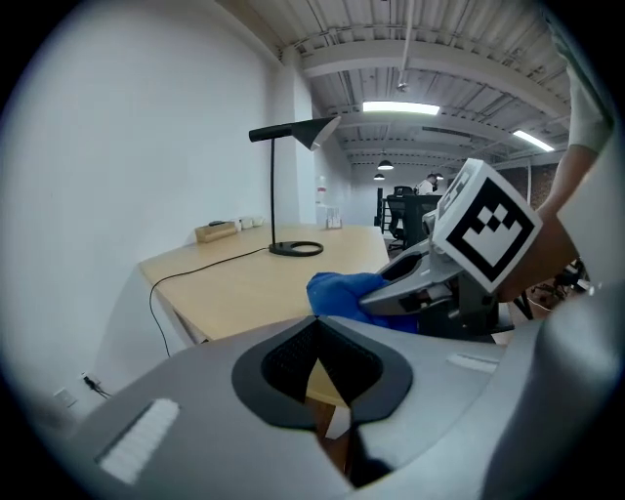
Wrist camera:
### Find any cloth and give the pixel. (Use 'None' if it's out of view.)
x=342, y=292

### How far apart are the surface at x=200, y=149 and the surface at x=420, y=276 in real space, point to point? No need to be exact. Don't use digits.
One thousand one hundred seventy millimetres.

